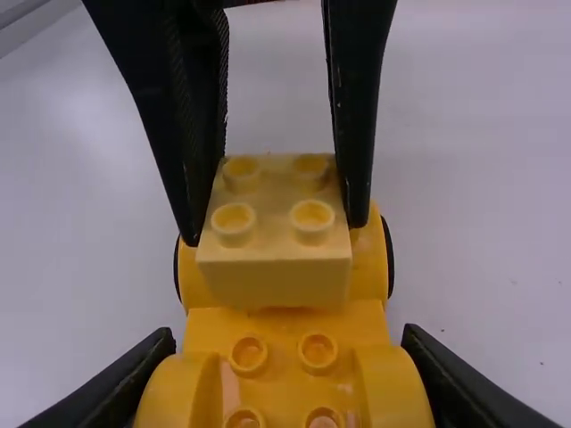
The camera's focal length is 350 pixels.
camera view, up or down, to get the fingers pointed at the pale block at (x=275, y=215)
Up from the camera's view.

